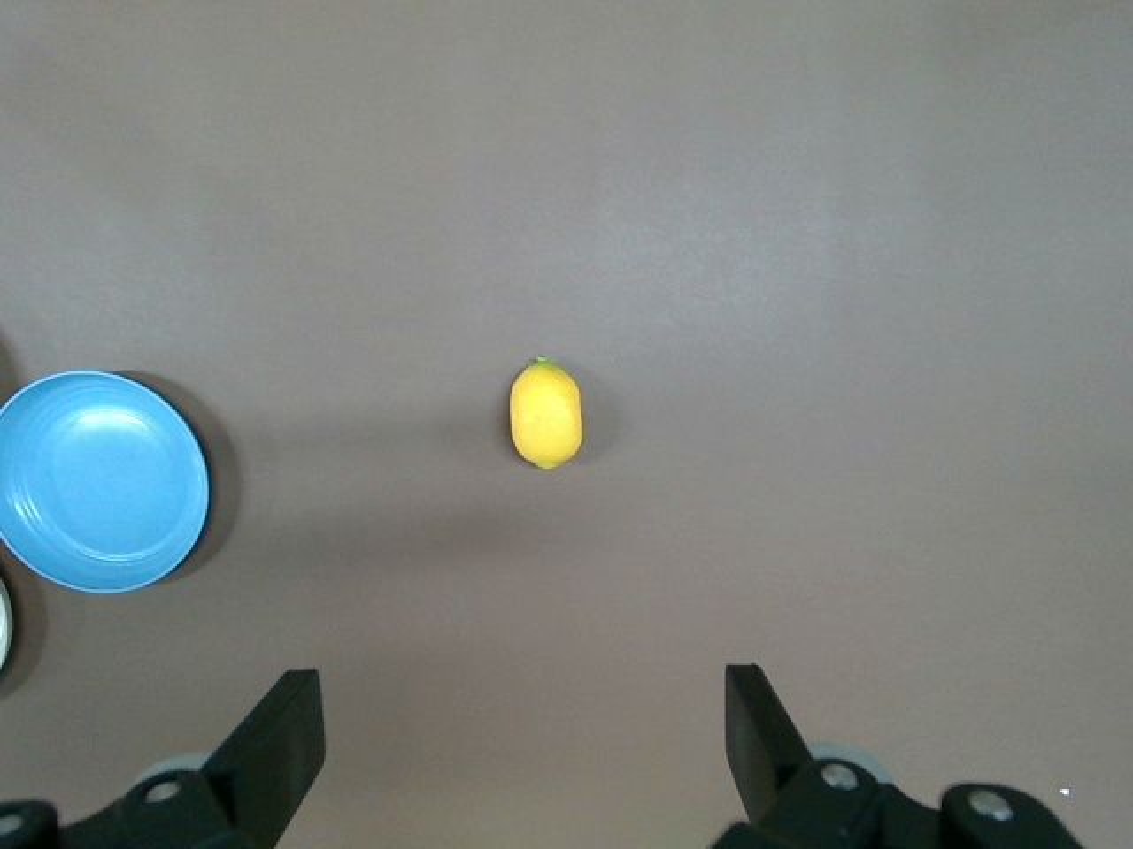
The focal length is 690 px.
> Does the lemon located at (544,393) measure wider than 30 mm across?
Yes.
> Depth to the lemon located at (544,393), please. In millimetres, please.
About 549 mm.
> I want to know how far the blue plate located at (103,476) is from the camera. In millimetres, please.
About 610 mm.
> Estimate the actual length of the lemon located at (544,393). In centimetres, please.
About 9.1 cm.
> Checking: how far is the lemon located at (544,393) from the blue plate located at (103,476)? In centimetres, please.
About 41.0 cm.
